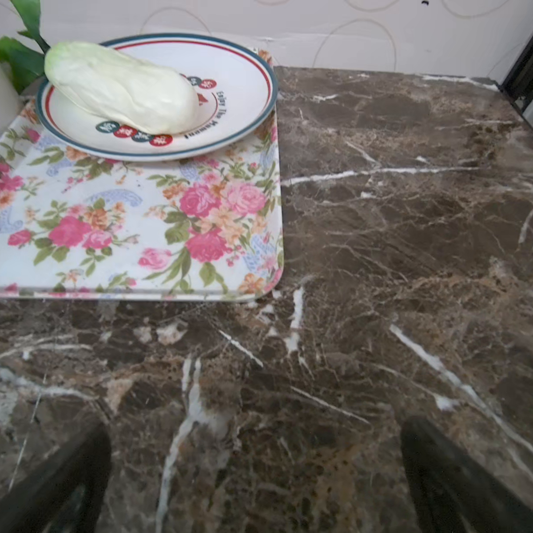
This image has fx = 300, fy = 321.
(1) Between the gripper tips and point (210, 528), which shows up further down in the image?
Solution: In the image, point (210, 528) appears further down.
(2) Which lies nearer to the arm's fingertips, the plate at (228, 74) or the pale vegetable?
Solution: Should be the pale vegetable.
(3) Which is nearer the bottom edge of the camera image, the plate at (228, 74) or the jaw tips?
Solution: The jaw tips are nearer the bottom of the camera image than the plate at (228, 74).
